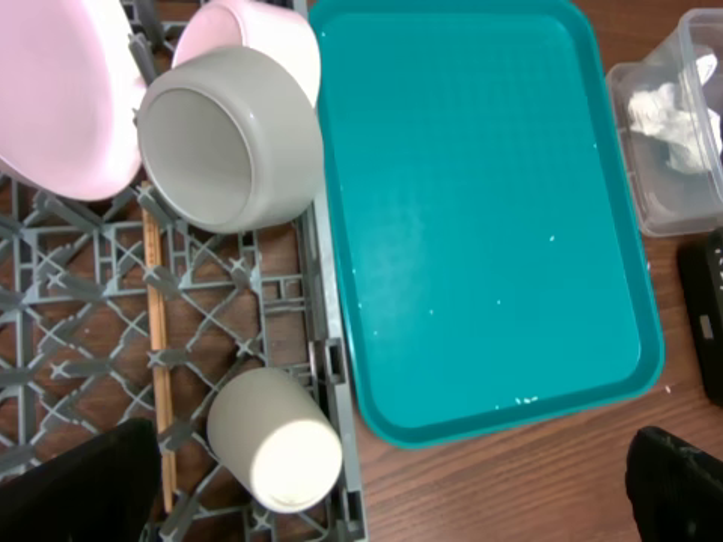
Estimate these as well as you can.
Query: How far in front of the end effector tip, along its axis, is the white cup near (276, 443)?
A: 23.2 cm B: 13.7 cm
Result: B
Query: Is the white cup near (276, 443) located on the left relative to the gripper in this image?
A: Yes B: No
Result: A
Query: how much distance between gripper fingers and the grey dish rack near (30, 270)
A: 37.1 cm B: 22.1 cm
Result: A
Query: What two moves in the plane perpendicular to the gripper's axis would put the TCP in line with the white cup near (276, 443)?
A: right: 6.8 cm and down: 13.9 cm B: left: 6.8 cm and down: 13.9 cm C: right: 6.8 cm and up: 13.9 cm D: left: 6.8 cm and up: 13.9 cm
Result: B
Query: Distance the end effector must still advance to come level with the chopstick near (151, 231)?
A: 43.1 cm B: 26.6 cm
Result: B
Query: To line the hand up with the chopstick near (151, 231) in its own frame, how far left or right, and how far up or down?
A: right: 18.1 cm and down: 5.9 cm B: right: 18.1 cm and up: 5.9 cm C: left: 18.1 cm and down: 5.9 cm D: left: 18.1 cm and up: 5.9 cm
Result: C
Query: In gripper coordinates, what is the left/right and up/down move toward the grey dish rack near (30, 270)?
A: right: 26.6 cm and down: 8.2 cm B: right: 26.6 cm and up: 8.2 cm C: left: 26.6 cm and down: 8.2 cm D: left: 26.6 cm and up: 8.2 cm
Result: C
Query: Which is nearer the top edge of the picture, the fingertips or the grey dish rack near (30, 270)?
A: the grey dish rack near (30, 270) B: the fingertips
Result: A
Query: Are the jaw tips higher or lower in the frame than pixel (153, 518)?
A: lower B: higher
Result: B
